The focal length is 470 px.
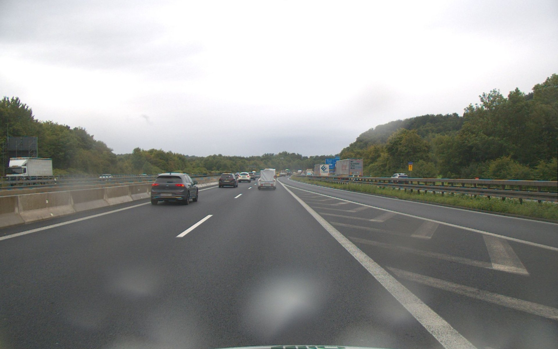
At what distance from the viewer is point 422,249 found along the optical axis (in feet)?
32.0

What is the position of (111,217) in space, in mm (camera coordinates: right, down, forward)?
(-5692, 1460, 15541)

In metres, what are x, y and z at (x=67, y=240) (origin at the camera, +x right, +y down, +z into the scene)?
(-4.90, 1.48, 10.63)

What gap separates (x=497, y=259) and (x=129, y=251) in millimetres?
6939

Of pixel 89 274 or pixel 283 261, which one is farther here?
pixel 283 261

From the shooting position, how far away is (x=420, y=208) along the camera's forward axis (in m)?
21.1

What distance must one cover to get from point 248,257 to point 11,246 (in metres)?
5.11

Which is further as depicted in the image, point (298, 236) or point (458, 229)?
point (458, 229)

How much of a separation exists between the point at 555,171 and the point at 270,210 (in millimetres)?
59698

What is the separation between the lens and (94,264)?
7.83 m

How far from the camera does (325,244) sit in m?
10.4

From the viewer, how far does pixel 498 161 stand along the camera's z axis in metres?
74.7

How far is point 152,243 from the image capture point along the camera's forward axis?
10.2 meters

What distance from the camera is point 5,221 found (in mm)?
12521

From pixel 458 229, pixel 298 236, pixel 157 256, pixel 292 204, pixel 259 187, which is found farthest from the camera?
pixel 259 187

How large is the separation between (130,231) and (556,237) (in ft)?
35.5

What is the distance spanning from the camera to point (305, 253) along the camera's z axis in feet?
29.6

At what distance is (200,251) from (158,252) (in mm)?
804

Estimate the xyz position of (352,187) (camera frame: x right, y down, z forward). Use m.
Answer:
(6.85, 1.52, 47.01)

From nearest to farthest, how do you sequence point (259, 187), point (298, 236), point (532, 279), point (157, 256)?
point (532, 279)
point (157, 256)
point (298, 236)
point (259, 187)

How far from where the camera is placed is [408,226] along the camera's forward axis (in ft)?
46.2

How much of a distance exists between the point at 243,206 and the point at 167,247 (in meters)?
12.1

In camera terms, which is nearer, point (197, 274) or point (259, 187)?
point (197, 274)
